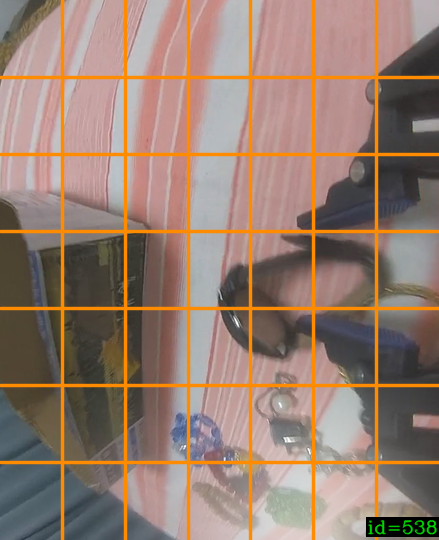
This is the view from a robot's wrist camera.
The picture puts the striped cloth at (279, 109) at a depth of 12.3 cm.
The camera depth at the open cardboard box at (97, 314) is 16.4 cm.
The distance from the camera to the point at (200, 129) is 14.8 cm.
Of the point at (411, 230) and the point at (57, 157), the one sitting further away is the point at (57, 157).
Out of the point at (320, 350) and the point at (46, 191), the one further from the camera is the point at (46, 191).
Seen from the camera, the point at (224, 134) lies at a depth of 14.2 cm.
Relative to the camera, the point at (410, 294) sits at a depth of 10.8 cm.
